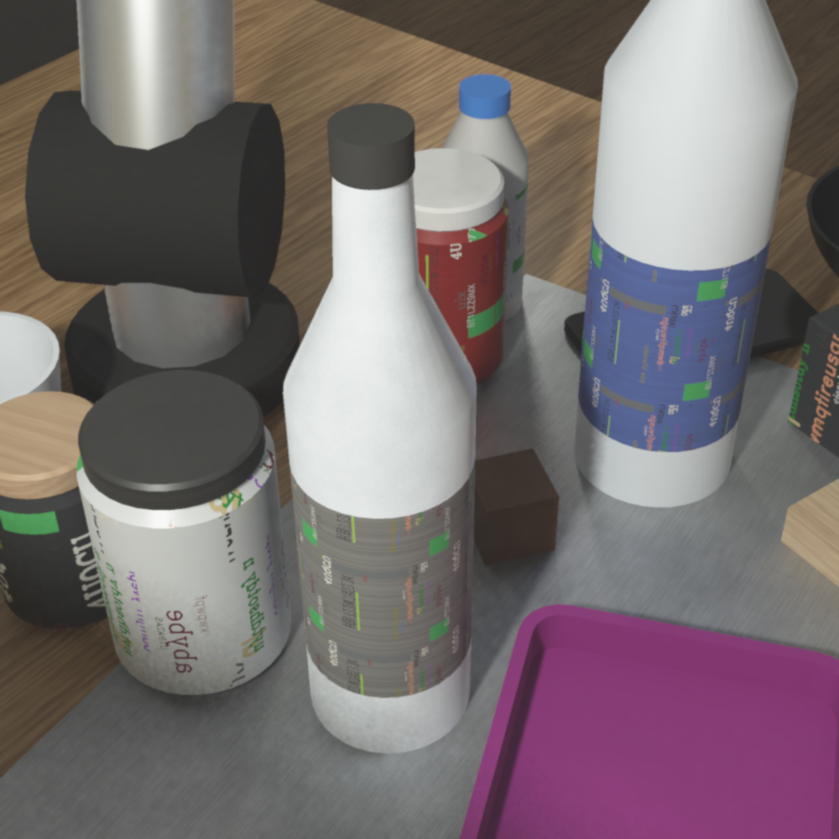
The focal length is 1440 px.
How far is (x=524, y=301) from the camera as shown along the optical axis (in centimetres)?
92.4

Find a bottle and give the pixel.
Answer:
(382, 461)

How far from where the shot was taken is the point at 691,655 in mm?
680

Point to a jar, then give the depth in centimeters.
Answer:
(186,529), 60.7 centimeters

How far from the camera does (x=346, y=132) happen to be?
0.486 m

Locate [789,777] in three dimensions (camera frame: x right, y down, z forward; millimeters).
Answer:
(165, 160, 642)

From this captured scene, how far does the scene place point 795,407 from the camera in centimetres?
82.0

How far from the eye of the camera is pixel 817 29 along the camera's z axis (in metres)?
2.869

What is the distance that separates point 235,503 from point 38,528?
0.111 metres

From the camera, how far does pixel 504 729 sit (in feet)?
2.081

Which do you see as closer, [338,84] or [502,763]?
[502,763]

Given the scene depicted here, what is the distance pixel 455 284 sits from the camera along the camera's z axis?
0.799 metres

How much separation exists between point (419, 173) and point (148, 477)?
28.1 cm

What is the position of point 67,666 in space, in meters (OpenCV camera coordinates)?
(-0.171, 0.120, 0.699)

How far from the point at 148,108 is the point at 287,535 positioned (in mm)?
233

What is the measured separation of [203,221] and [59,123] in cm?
9.5

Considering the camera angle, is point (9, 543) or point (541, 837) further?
point (9, 543)

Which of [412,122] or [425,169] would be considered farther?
[425,169]

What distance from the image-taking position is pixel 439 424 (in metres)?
0.542
